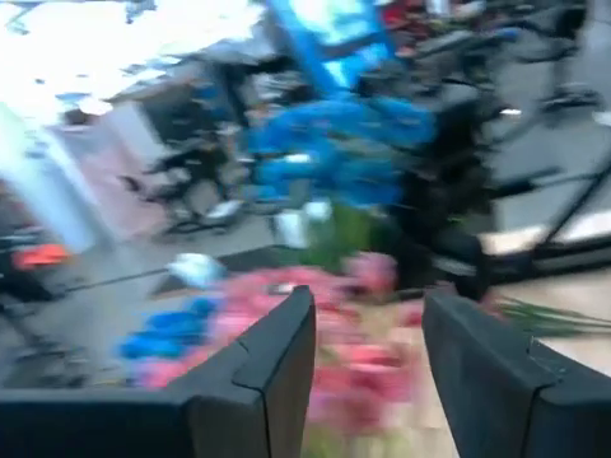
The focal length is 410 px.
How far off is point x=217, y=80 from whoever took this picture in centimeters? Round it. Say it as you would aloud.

One hundred eleven centimetres.

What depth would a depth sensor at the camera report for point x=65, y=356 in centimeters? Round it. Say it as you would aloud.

Three hundred twenty-four centimetres.

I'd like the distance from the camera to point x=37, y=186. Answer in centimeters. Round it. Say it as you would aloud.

Four hundred eighty centimetres.

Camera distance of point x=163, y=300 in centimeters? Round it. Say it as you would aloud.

Three hundred forty-nine centimetres.

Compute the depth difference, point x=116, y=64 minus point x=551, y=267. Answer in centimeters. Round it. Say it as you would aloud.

Three hundred seventy-nine centimetres.

